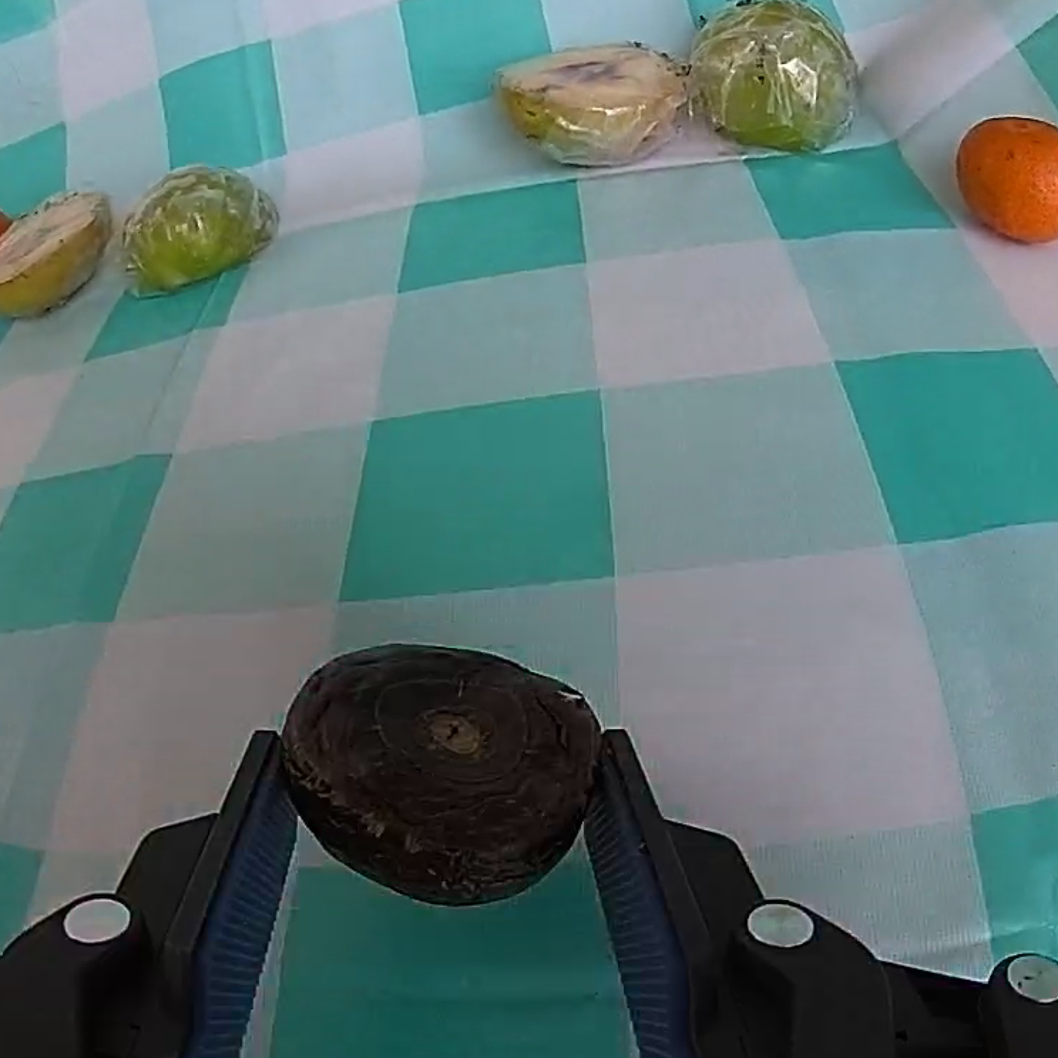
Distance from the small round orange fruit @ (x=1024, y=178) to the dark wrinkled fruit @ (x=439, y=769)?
218 millimeters

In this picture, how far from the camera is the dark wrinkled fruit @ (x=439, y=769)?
106 millimeters

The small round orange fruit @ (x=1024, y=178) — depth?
185 millimeters

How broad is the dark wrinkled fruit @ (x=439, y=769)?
40 millimeters

